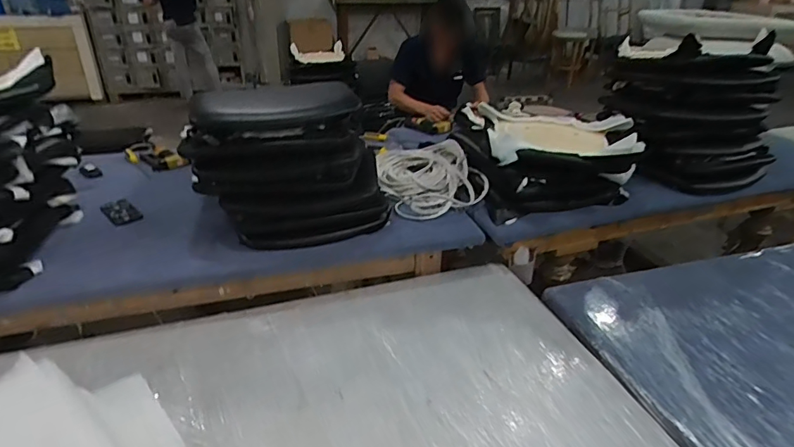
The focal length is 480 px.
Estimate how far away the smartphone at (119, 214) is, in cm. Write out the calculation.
Edges: (99, 208), (143, 216)
Real span across the line of sight ≈ 14.0 cm
Apparent span = sqrt((143 - 99)^2 + (216 - 208)^2) = 45 px
Distance = focal length * real span / apparent span = 480 * 14.0 / 45 = 149.3 cm
